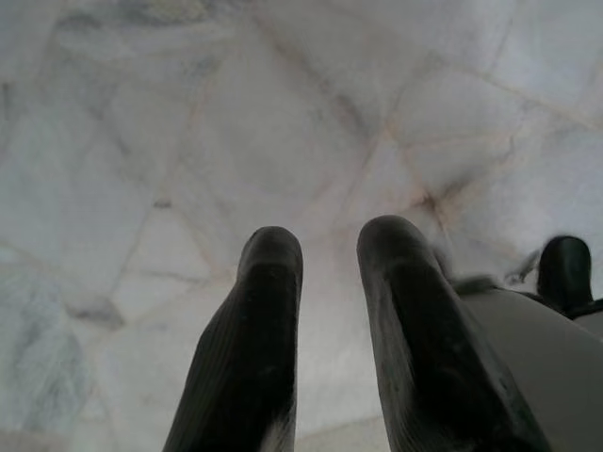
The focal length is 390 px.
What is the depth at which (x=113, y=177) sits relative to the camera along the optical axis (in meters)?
0.693

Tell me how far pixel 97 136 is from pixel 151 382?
465 mm

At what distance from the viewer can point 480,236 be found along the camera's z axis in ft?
2.025

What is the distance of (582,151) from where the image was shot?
23.58 inches

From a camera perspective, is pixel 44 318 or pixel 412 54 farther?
pixel 44 318

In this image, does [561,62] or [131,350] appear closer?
[561,62]

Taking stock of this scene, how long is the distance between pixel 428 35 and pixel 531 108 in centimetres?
20.3

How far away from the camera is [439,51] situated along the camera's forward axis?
61.5 centimetres

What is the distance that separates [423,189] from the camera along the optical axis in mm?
624

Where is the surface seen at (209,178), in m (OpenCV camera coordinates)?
(-0.172, -0.090, 0.668)

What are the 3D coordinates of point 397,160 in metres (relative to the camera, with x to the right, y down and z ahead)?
(0.147, -0.114, 0.627)

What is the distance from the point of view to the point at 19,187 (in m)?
0.735

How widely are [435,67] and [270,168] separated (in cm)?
31.6

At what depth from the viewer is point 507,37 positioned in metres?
0.604

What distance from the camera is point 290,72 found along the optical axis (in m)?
0.646

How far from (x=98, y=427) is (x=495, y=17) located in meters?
0.998

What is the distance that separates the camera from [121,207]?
0.692 metres

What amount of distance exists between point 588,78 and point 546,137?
0.109m

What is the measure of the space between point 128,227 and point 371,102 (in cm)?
48.3

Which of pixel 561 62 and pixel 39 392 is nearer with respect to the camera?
pixel 561 62

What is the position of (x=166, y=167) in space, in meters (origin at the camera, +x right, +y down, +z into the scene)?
(-0.252, -0.112, 0.677)
